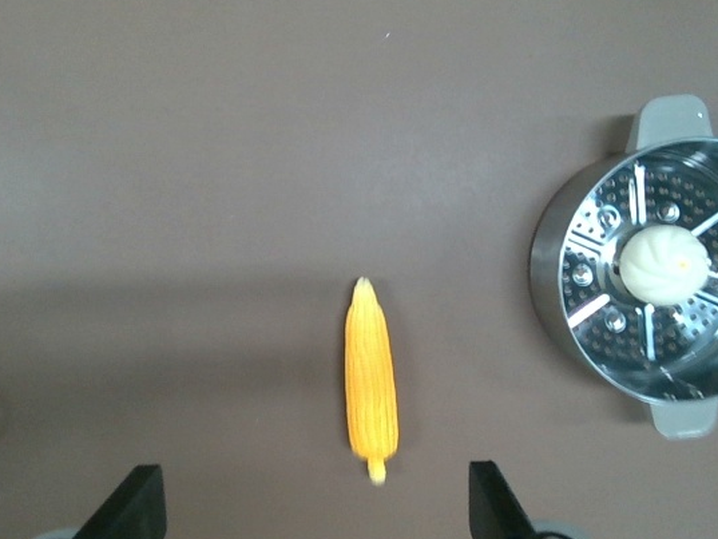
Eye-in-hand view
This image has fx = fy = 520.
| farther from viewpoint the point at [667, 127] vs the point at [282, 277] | the point at [282, 277] |
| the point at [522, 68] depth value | 51.4 centimetres |
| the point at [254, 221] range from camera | 52.5 centimetres |
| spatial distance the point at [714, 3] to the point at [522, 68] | 19.5 centimetres |
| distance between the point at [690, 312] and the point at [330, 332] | 37.1 centimetres |
